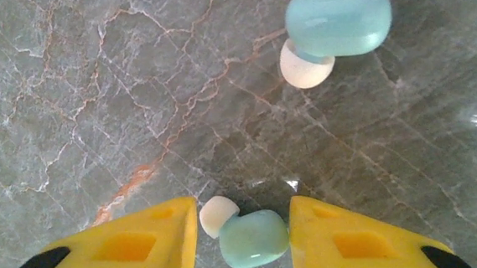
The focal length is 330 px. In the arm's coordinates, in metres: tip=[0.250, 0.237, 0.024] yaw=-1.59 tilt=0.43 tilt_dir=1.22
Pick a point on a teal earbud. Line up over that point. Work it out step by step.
Teal earbud: pixel (256, 239)
Going straight down, the gripper lands at: (253, 195)
Error right in the picture ~ 0.004 m
Error up in the picture ~ -0.008 m
Picture right, in the arm's axes = (cos(yaw), sin(yaw)) = (cos(-1.59), sin(-1.59)) = (-0.019, -1.000)
Picture up, in the arm's axes = (-sin(yaw), cos(yaw)) = (1.000, -0.019)
Move = error right * picture right + error up * picture up = 0.004 * (-0.019, -1.000) + (-0.008) * (1.000, -0.019) = (-0.008, -0.004) m
Goal = tip + move = (0.250, 0.237) + (-0.008, -0.004) = (0.242, 0.233) m
Length of the move = sqrt((-0.008)**2 + (-0.004)**2) = 0.009 m
Lined up before moving (within 0.02 m)? 0.009 < 0.02, so yes
